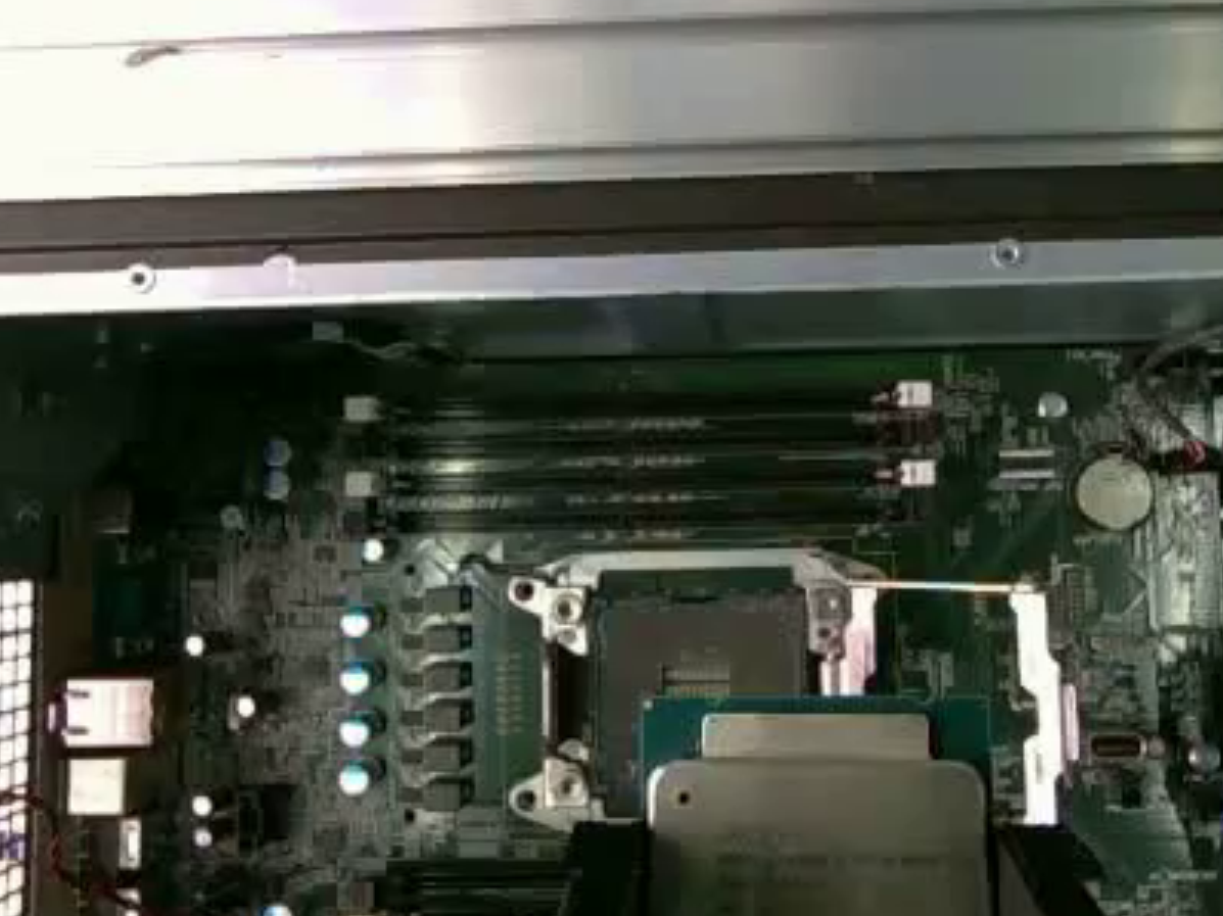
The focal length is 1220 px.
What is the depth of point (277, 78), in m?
0.377
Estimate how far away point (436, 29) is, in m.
0.378
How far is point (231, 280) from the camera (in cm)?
19.2
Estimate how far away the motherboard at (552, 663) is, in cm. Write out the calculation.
True span ≈ 28.4 cm
Edge pixels: (152, 691), (1220, 617)
Apparent span = √((1220 - 152)² + (691 - 617)²) = 1071 px
Depth = focal length × true span / apparent span = 1220 × 28.4 / 1071 = 32.4 cm
